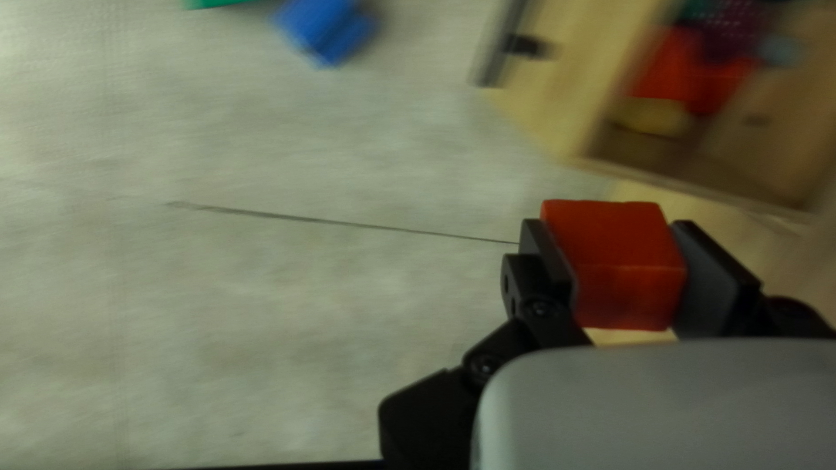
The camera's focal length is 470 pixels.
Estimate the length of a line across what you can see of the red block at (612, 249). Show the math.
Physical span: about 4.0 cm
Edges: (610, 328), (614, 202)
Apparent span = sqrt((614 - 610)^2 + (328 - 202)^2) = 126 px
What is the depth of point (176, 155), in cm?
32.0
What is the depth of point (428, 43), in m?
0.314
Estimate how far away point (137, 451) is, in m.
0.456
